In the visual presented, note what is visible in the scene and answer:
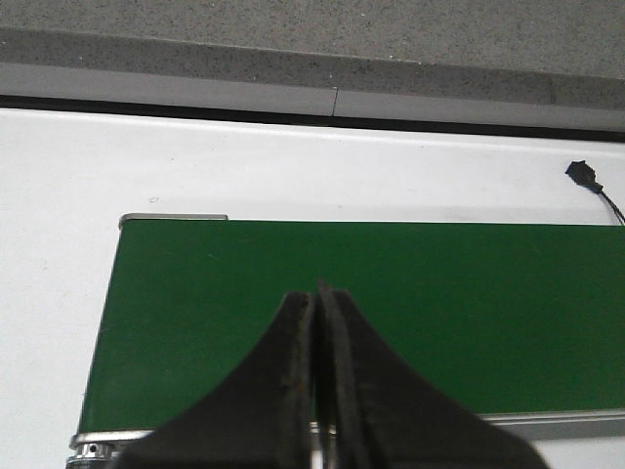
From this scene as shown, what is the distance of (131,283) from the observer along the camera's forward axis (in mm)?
328

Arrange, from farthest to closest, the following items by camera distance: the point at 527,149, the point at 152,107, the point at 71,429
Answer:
the point at 527,149
the point at 152,107
the point at 71,429

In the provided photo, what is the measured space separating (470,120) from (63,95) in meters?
0.453

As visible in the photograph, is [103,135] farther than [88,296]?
Yes

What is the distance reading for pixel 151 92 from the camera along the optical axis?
511 mm

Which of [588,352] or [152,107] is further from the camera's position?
[152,107]

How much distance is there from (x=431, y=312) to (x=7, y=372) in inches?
12.04

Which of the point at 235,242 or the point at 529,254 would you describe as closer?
the point at 235,242

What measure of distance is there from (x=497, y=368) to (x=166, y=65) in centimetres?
39.7

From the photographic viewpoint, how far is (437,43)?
0.507m

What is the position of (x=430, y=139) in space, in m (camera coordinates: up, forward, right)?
(0.086, 0.559, 0.136)

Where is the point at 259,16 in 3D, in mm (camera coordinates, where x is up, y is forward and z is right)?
(204, 499, -56)

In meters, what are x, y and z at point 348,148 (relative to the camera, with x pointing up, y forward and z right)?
(0.072, 0.534, 0.039)

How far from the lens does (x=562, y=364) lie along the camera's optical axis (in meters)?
0.327

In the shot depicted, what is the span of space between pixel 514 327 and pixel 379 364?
0.301 meters

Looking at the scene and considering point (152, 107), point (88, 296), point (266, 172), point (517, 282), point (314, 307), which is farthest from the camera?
point (152, 107)

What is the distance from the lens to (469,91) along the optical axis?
20.18 inches

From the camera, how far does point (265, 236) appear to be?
36.4 cm

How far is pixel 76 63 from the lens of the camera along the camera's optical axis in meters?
0.472

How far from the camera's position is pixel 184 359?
30.0cm

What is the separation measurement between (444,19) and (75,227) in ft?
1.443

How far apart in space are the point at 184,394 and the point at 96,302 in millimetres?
143

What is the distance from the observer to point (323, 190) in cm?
49.1
